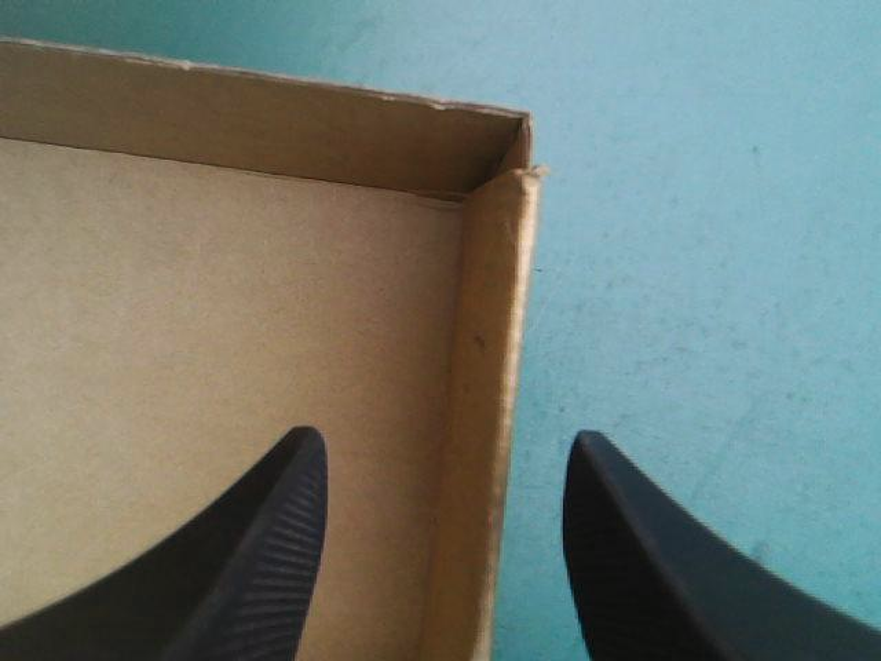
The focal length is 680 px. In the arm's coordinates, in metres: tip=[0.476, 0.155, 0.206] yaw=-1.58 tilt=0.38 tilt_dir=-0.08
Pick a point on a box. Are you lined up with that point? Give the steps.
Box: pixel (245, 255)
Where the gripper would land: (432, 396)
Gap right in the picture ~ -0.064 m
Gap up in the picture ~ 0.047 m
Picture right, in the arm's axes = (cos(yaw), sin(yaw)) = (cos(-1.58), sin(-1.58)) = (-0.009, -1.000)
Picture up, in the arm's axes = (-sin(yaw), cos(yaw)) = (1.000, -0.009)
Move = gap right * picture right + gap up * picture up = -0.064 * (-0.009, -1.000) + 0.047 * (1.000, -0.009) = (0.048, 0.064) m
Target = tip + move = (0.476, 0.155) + (0.048, 0.064) = (0.524, 0.219) m
Length of the move = sqrt(0.048**2 + 0.064**2) = 0.080 m
Lined up (within 0.02 m)? 0.080 >= 0.02, so no
